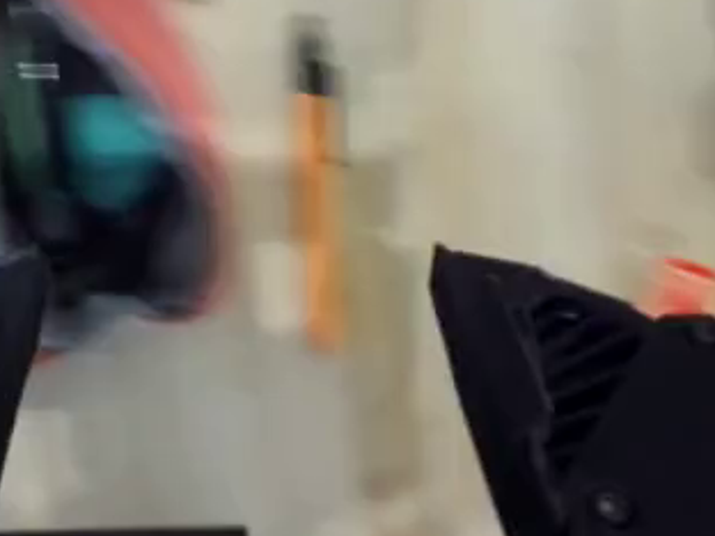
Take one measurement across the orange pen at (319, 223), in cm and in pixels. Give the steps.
Physical size ≈ 14.0 cm
Opposite edges: (313, 26), (323, 349)
Size in pixels = √((323 - 313)² + (349 - 26)²) = 323 px
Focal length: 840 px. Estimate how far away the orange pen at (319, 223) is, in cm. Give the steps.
Depth = focal length · physical size / size in pixels = 840 · 14.0 / 323 = 36.4 cm
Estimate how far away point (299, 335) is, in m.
0.370
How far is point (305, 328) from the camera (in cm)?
37.0
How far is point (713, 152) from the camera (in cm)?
38.3
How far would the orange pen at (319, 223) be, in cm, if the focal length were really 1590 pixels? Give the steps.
Depth = focal length · physical size / size in pixels = 1590 · 14.0 / 323 = 68.9 cm
